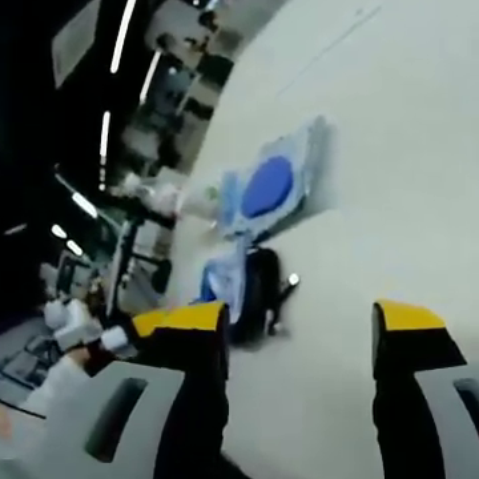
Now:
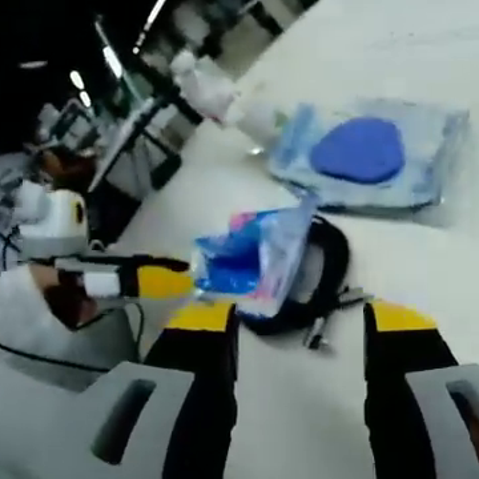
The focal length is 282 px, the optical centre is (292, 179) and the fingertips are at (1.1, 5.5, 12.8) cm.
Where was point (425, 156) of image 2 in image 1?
[300, 166]
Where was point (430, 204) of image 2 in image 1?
[304, 198]
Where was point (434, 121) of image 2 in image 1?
[303, 135]
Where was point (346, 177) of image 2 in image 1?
[264, 211]
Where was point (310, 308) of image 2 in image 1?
[260, 306]
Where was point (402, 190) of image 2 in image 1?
[292, 199]
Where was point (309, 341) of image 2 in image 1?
[267, 330]
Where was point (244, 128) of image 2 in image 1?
[190, 212]
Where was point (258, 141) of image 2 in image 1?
[207, 217]
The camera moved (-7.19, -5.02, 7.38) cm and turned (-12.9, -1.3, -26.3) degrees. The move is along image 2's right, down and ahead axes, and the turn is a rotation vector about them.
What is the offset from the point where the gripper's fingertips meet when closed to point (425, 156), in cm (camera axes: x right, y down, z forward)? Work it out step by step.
Same point in image 1: (300, 166)
Lens distortion: too large to triangulate
Depth ≈ 21.0 cm
Right of the camera ≈ 10.7 cm
Down from the camera ≈ -1.9 cm
Offset = (right, down, depth) − fingertips = (10.7, -1.9, 21.0) − (1.1, 5.5, 12.8) = (9.6, -7.4, 8.2) cm
Between the fingers? no
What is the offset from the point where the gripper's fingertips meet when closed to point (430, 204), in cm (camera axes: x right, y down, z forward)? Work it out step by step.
Same point in image 1: (304, 198)
Lens distortion: too large to triangulate
Depth ≈ 17.5 cm
Right of the camera ≈ 9.4 cm
Down from the camera ≈ 1.7 cm
Offset = (right, down, depth) − fingertips = (9.4, 1.7, 17.5) − (1.1, 5.5, 12.8) = (8.3, -3.8, 4.7) cm
Between the fingers? no
